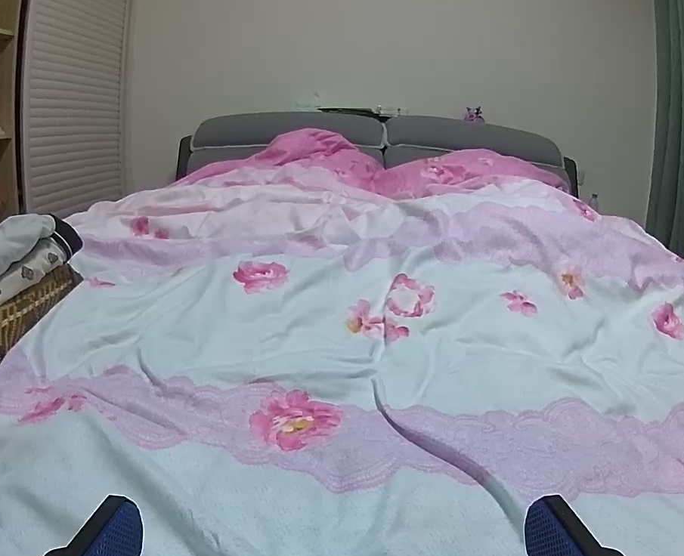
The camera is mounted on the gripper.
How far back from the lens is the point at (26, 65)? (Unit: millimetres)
It's 1367 mm away.
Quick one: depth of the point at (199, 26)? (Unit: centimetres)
That's 220 cm.
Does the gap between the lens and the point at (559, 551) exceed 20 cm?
Nope.
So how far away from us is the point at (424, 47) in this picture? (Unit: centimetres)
The point at (424, 47) sits about 220 cm away.
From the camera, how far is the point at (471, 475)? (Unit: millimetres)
Roughly 284 mm.
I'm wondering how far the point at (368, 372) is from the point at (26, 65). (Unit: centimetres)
Best guess: 183 cm.
